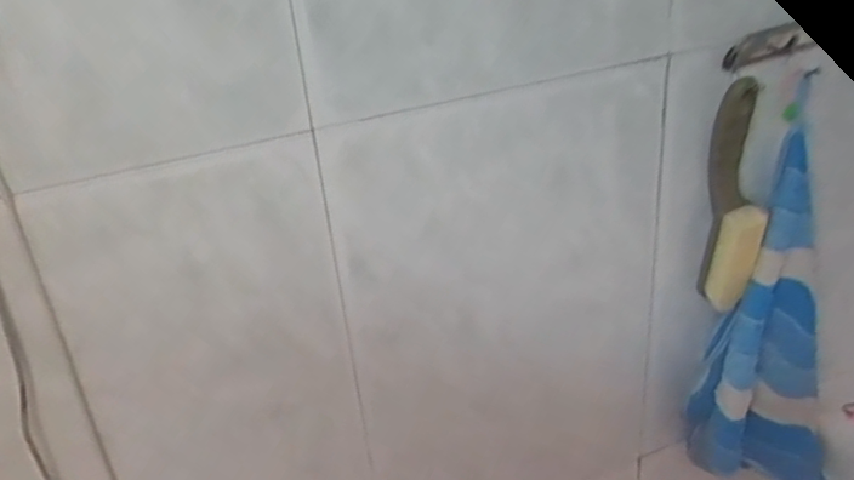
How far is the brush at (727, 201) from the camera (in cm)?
66.7
